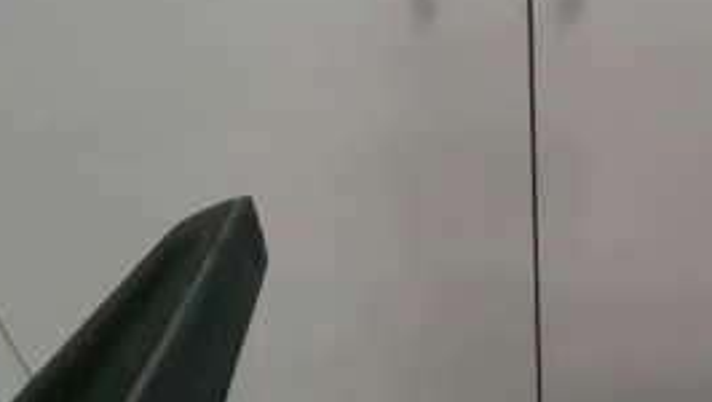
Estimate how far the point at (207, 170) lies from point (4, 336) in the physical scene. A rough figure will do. 23 centimeters
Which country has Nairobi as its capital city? Nairobi is the capital city of Kenya.
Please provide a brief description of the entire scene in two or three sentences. The photo shows a mostly plain, pale grey surface crossed by a thin dark line on the right. A dark, tapered gripper finger extends into view from the lower left. Two faint, blurry smudges are visible along the top edge.
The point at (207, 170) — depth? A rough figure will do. 55 centimeters
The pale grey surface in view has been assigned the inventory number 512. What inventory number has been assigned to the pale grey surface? The pale grey surface has been assigned the inventory number 512.
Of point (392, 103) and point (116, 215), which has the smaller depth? point (392, 103)
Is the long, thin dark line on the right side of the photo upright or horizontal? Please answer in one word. Upright
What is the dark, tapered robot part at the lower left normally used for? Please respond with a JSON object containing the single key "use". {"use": "gripping and holding objects"}
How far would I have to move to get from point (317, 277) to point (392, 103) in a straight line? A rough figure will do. 15 centimeters
